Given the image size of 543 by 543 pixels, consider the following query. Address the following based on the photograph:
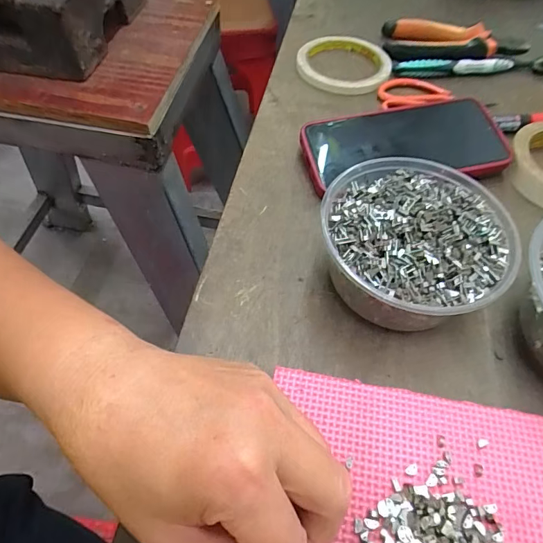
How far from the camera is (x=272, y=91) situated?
0.420 metres

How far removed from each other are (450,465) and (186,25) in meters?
0.584

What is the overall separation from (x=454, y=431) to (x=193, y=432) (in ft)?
0.492

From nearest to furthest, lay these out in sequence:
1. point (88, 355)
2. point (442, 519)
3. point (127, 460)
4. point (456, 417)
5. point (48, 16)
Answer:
point (127, 460) → point (88, 355) → point (442, 519) → point (456, 417) → point (48, 16)

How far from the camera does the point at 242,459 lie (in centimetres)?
14.3

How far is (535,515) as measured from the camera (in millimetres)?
206

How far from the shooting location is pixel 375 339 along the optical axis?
10.76 inches

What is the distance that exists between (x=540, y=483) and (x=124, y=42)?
0.589 meters

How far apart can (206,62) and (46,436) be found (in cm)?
81.1

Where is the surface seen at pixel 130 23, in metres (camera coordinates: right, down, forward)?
(-0.181, -0.318, 0.545)

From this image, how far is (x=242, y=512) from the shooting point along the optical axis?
141 mm

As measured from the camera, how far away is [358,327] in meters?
0.279

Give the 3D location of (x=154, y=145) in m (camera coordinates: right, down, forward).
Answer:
(-0.129, -0.139, 0.468)

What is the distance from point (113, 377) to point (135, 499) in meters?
0.045

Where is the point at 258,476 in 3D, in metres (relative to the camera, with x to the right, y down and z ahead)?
(-0.004, 0.070, 0.144)

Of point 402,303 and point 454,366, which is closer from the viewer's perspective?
point 402,303

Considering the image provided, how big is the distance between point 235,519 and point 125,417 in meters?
0.053

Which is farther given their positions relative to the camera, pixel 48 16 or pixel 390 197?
pixel 48 16

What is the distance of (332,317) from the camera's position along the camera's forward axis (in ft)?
0.928

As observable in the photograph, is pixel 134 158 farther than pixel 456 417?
Yes

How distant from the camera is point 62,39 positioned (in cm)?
43.4

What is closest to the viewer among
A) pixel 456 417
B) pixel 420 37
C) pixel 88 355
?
pixel 88 355

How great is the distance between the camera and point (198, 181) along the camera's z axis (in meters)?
1.300
